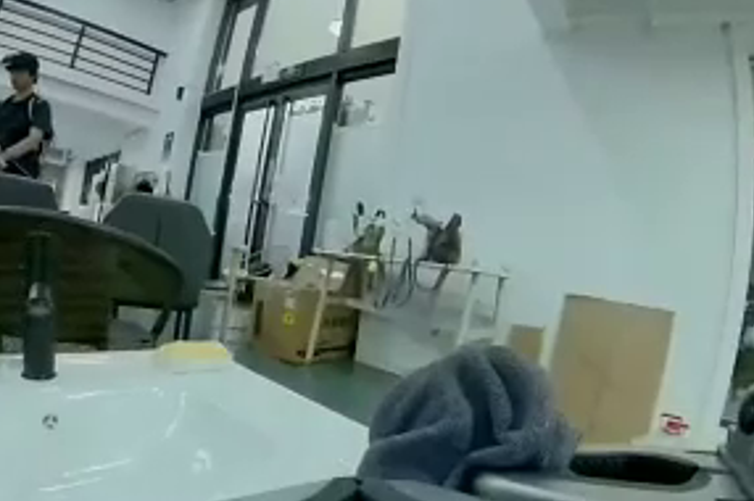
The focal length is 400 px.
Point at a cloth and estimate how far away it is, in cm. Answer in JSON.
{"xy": [478, 410], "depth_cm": 15.3}
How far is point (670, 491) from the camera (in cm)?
10.9
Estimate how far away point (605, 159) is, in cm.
205.0
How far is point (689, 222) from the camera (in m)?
1.77
